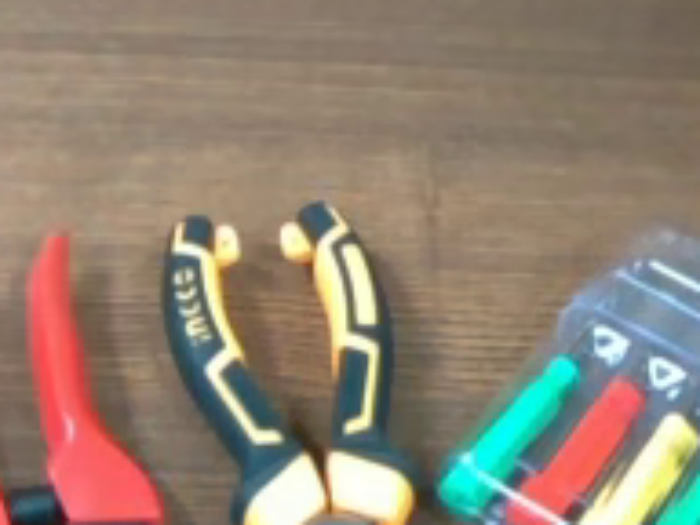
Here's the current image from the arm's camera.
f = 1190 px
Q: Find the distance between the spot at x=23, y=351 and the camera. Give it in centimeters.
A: approximately 31.1 cm
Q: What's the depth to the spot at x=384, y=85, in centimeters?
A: approximately 40.3 cm
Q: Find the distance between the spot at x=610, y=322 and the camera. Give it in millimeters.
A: approximately 309 mm
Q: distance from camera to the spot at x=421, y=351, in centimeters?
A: approximately 31.9 cm
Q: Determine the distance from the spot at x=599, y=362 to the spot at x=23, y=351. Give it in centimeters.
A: approximately 14.9 cm
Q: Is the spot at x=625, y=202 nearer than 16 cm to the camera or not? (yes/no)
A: no
